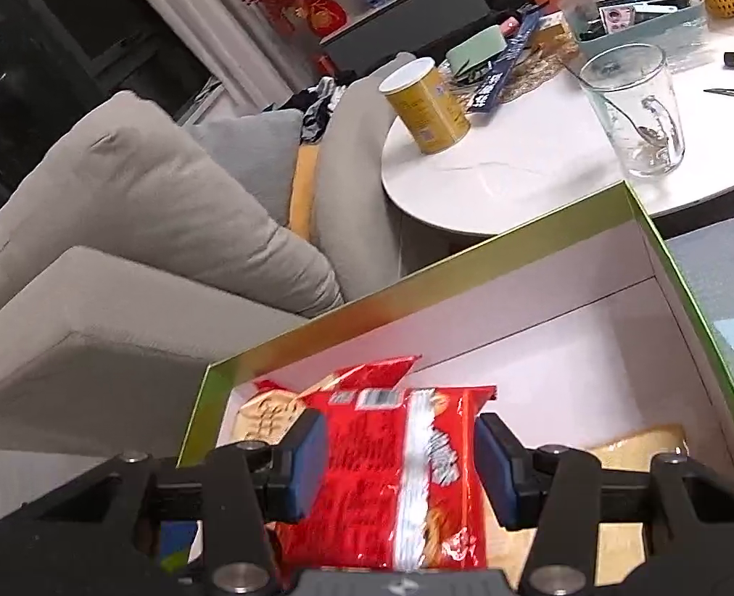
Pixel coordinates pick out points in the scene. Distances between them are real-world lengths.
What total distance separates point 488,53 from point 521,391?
0.681 meters

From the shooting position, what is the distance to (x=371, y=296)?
293 mm

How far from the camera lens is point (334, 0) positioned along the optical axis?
2.032 meters

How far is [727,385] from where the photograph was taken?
0.476 feet

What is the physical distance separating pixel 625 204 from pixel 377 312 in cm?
14.5

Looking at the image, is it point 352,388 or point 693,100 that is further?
point 693,100

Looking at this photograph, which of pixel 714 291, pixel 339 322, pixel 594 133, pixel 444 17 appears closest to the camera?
pixel 714 291

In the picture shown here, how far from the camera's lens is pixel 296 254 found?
1.900 ft

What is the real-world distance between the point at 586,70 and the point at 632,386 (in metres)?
0.338

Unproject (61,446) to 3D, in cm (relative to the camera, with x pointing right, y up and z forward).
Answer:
(-45.0, -21.5, 67.7)

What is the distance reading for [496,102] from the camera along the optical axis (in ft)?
2.369

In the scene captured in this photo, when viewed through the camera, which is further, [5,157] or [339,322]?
[5,157]

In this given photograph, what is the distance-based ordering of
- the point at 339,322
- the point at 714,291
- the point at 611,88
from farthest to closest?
1. the point at 611,88
2. the point at 339,322
3. the point at 714,291

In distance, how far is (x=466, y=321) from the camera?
299mm

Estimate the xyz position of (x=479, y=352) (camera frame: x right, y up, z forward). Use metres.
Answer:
(0.066, -0.032, 0.309)

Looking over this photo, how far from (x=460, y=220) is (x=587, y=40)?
320mm

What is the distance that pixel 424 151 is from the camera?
75.5 cm

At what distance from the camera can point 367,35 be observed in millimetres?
2011

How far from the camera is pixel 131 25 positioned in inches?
69.89

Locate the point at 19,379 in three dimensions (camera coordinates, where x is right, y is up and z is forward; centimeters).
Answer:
(-30.6, -7.1, 39.9)

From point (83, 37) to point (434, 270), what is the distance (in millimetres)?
1872

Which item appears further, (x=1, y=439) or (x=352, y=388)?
(x=1, y=439)

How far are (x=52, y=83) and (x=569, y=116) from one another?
1.599 meters
